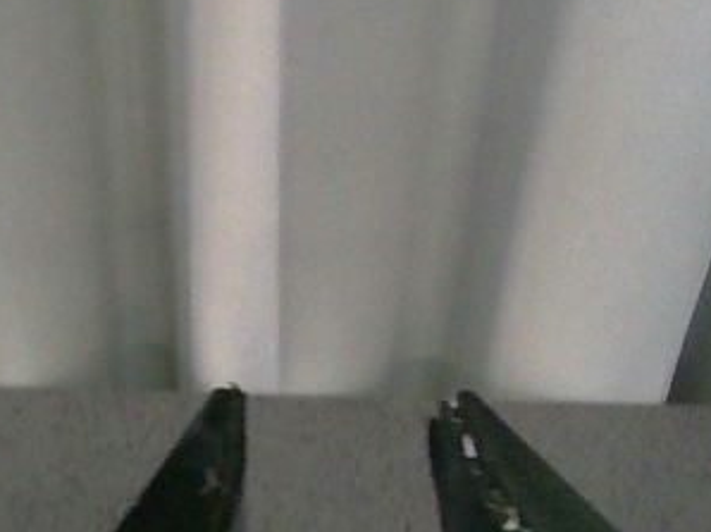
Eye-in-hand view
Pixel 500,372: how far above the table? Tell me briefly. Its height is 0.000 m.
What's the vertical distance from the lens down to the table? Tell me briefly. The camera is at 0.355 m.
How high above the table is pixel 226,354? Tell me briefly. Its height is 0.020 m.
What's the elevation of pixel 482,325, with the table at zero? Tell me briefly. It's 0.032 m up.
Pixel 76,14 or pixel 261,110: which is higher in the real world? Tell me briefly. It's pixel 76,14.
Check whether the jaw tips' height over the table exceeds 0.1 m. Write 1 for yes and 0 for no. 1
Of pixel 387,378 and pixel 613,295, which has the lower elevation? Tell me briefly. Pixel 387,378 is lower.
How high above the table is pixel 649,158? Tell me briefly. It's 0.155 m up.
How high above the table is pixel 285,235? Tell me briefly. Its height is 0.110 m.
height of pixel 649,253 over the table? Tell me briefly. It's 0.102 m up.
